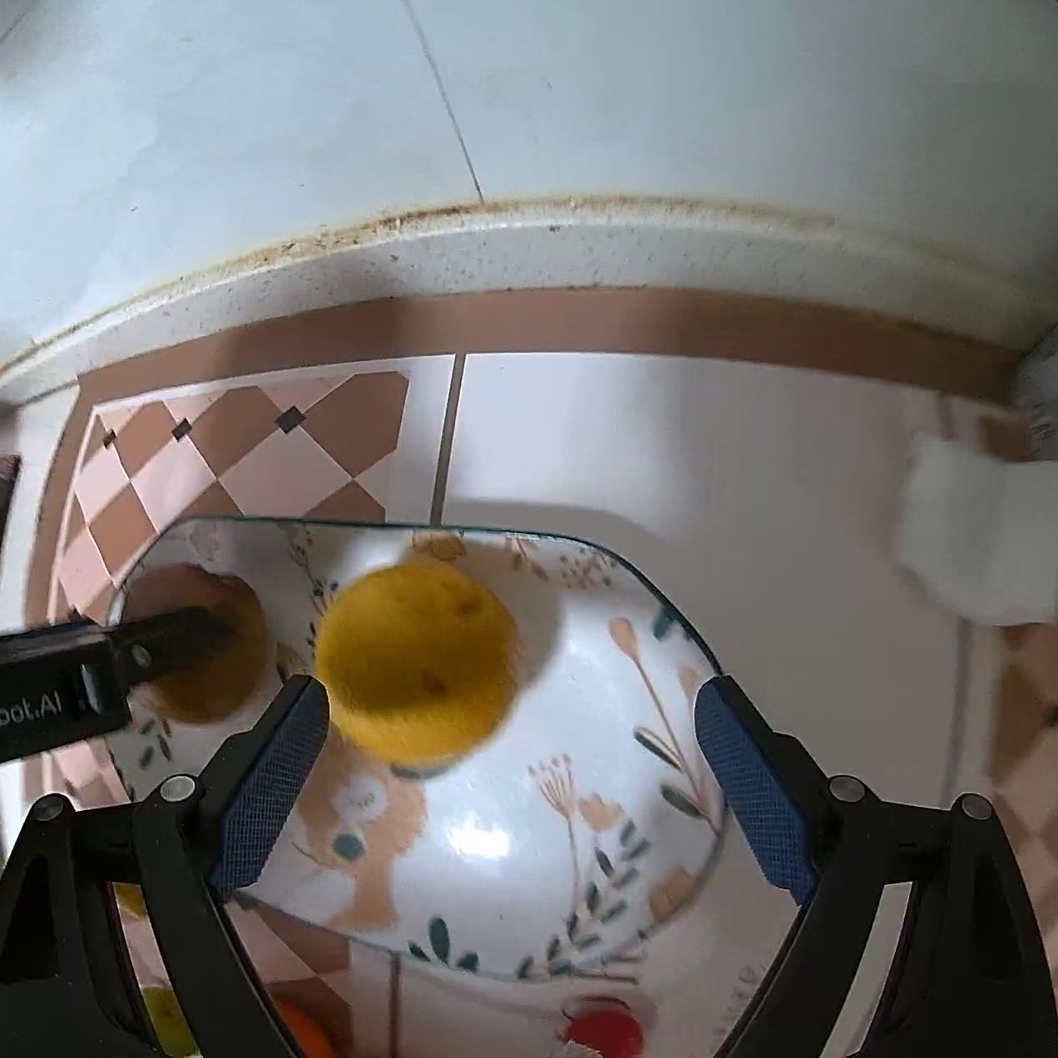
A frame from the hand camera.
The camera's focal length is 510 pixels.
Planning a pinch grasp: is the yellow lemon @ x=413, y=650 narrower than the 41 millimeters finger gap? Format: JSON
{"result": false}

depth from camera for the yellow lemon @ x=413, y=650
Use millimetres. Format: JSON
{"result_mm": 130}

